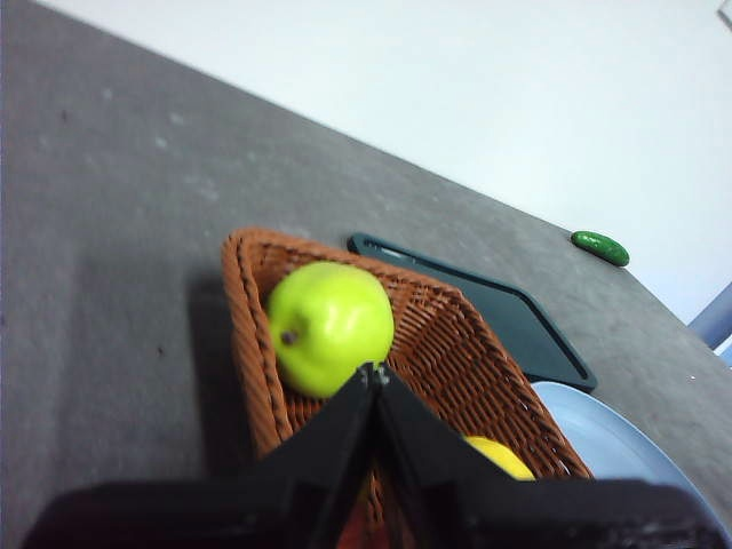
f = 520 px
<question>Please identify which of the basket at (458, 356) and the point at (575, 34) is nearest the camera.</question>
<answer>the basket at (458, 356)</answer>
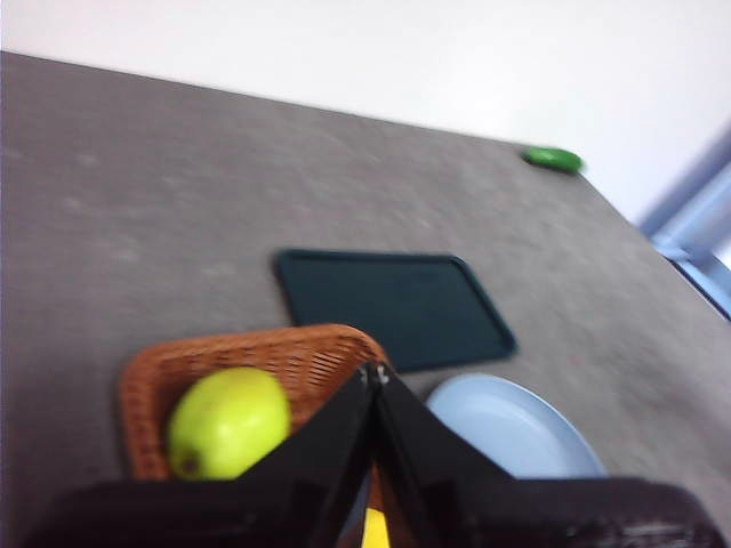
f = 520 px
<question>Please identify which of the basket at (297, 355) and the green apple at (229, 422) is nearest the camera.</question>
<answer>the green apple</answer>
